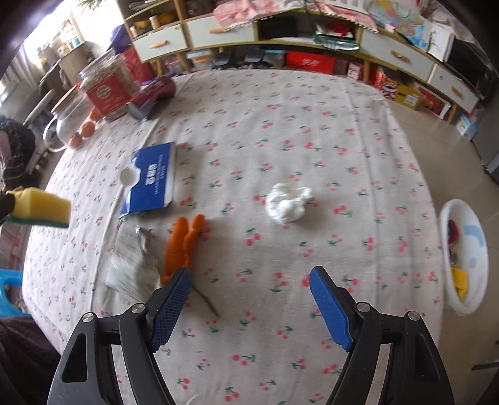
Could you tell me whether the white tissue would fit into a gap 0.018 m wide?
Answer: No.
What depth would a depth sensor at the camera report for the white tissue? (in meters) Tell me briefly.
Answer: Depth: 0.165 m.
